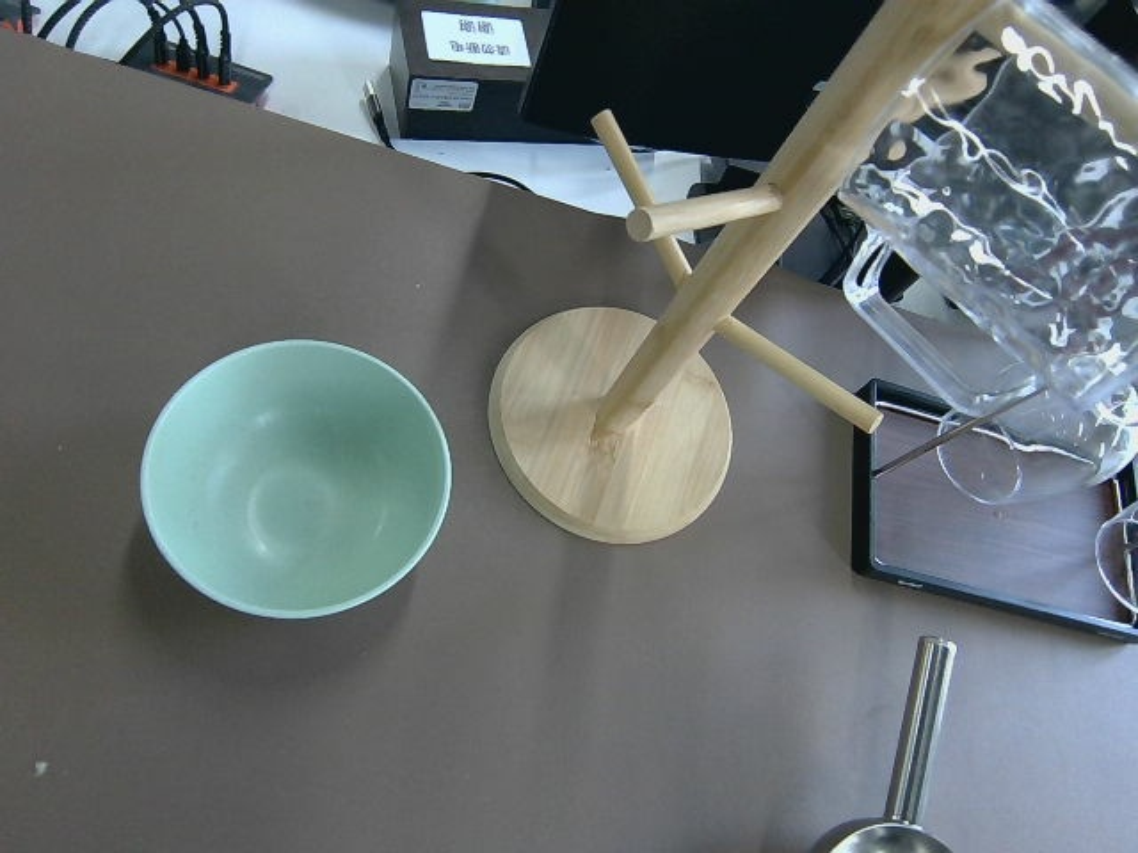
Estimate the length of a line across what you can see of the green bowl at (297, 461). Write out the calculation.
Physical size ≈ 13.3 cm
Edges: (141, 479), (450, 479)
Size in the image = 450 - 141 = 309 px
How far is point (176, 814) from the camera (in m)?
0.357
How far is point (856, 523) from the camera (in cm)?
50.8
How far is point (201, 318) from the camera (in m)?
0.450
